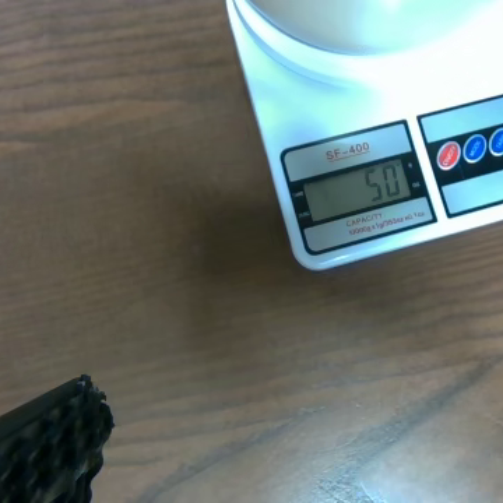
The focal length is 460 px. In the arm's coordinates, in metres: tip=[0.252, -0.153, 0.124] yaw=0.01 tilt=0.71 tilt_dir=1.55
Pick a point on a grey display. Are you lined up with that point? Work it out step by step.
Grey display: at (372, 186)
Going straight down, the gripper lands at: (305, 388)
Offset right in the picture ≈ 0.032 m
Offset up in the picture ≈ 0.099 m
Picture right, in the arm's axes = (cos(yaw), sin(yaw)) = (cos(0.01), sin(0.01)) = (1.000, 0.010)
Picture up, in the arm's axes = (-sin(yaw), cos(yaw)) = (-0.010, 1.000)
Move = offset right × picture right + offset up × picture up = 0.032 × (1.000, 0.010) + 0.099 × (-0.010, 1.000) = (0.031, 0.099) m
New position = tip + move = (0.252, -0.153) + (0.031, 0.099) = (0.283, -0.054) m
Length of the move = √(0.031² + 0.099²) = 0.104 m
Lined up (within 0.02 m)? 0.104 ≥ 0.02, so no
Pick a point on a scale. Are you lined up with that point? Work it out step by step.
Scale: at (415, 146)
Going straight down, the gripper lands at: (305, 388)
Offset right in the picture ≈ 0.054 m
Offset up in the picture ≈ 0.119 m
Picture right, in the arm's axes = (cos(yaw), sin(yaw)) = (cos(0.01), sin(0.01)) = (1.000, 0.010)
Picture up, in the arm's axes = (-sin(yaw), cos(yaw)) = (-0.010, 1.000)
Move = offset right × picture right + offset up × picture up = 0.054 × (1.000, 0.010) + 0.119 × (-0.010, 1.000) = (0.053, 0.120) m
New position = tip + move = (0.252, -0.153) + (0.053, 0.120) = (0.305, -0.033) m
Length of the move = √(0.053² + 0.120²) = 0.131 m
Lined up (within 0.02 m)? 0.131 ≥ 0.02, so no
